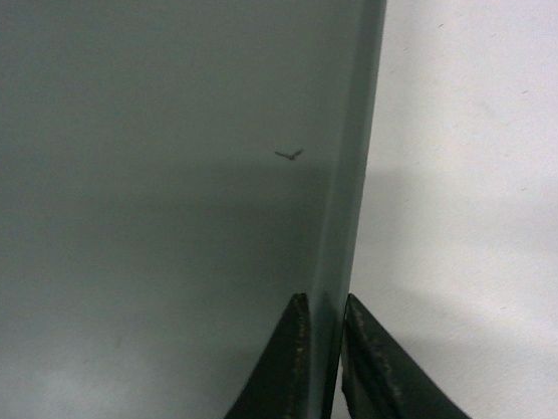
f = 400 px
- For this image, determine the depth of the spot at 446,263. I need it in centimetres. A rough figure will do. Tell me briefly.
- The depth of the spot at 446,263 is 12 cm.
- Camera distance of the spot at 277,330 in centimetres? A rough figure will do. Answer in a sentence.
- The z-distance from the camera to the spot at 277,330 is 8 cm.
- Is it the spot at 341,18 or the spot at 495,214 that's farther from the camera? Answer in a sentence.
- From the camera's viewpoint, the farther of the spot at 341,18 and the spot at 495,214 is the spot at 341,18.
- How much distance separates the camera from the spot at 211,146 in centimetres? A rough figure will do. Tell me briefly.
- The depth of the spot at 211,146 is 14 cm.
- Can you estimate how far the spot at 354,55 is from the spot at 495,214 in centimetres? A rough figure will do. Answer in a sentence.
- The 3D distance between the spot at 495,214 and the spot at 354,55 comes to 7 cm.
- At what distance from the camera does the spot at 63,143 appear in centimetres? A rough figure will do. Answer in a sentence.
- The estimated depth of the spot at 63,143 from the camera is 14 cm.
